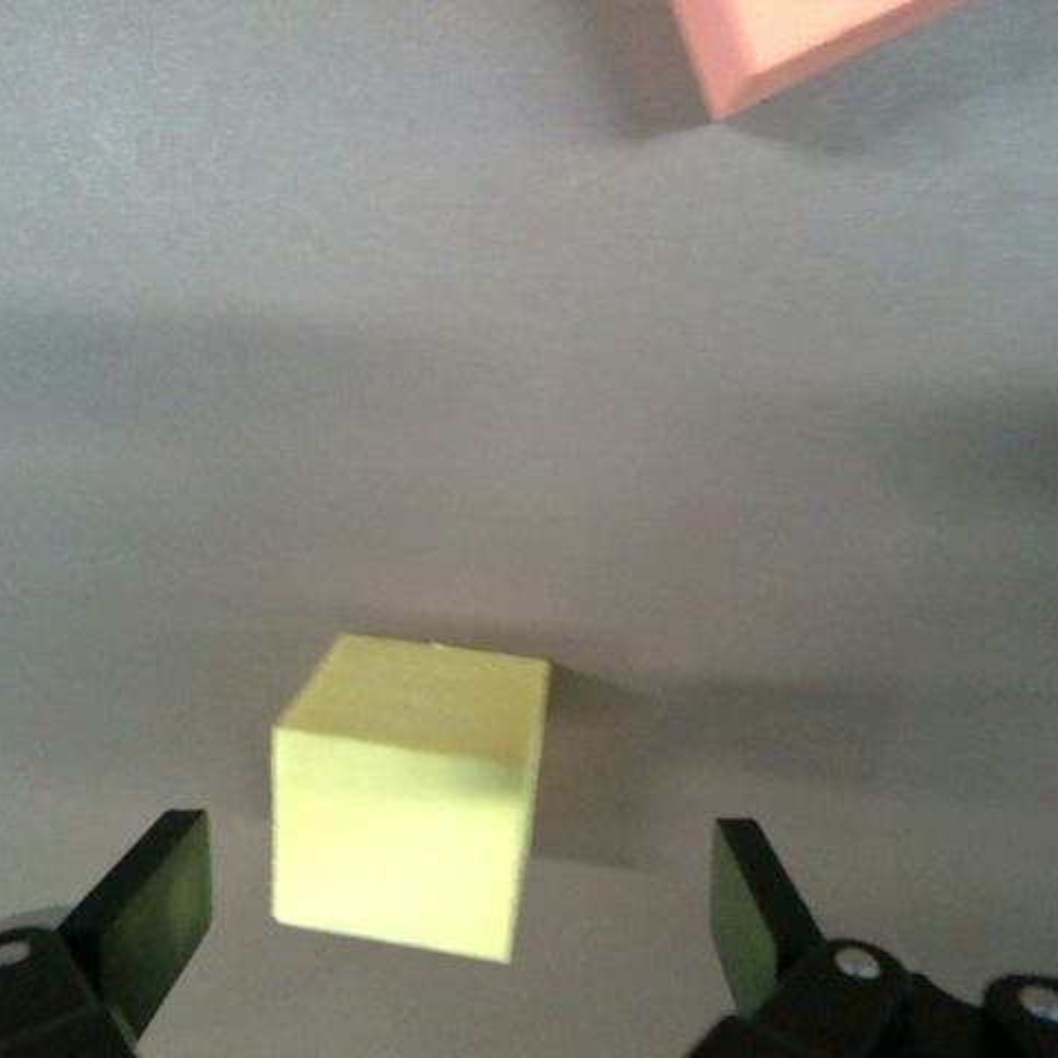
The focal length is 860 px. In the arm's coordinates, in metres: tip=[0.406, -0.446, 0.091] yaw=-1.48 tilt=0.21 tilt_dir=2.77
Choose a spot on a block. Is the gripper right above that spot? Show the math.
Block: at (406, 794)
Spot straight below the gripper: (493, 731)
Error right in the image ≈ -0.020 m
Error up in the image ≈ -0.012 m
Image right, in the arm's axes = (cos(yaw), sin(yaw)) = (cos(-1.48), sin(-1.48)) = (0.091, -0.996)
Image up, in the arm's axes = (-sin(yaw), cos(yaw)) = (0.996, 0.091)
Move = error right × image right + error up × image up = -0.020 × (0.091, -0.996) + (-0.012) × (0.996, 0.091) = (-0.014, 0.019) m
Target = tip + move = (0.406, -0.446) + (-0.014, 0.019) = (0.392, -0.427) m
Length of the move = √((-0.014)² + 0.019²) = 0.024 m
Lined up (within 0.02 m)? 0.024 ≥ 0.02, so no
